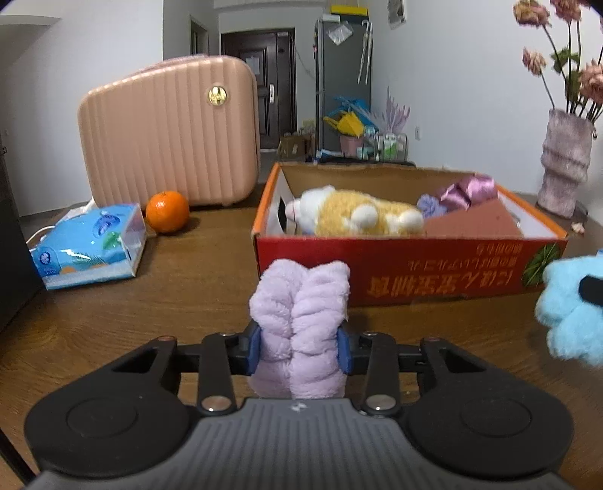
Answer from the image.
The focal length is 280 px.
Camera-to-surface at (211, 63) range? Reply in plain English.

Roughly 311 millimeters.

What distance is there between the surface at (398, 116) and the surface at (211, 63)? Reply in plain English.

My estimate is 2015 millimeters.

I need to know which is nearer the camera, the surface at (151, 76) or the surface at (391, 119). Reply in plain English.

The surface at (151, 76) is closer.

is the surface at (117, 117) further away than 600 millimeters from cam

no

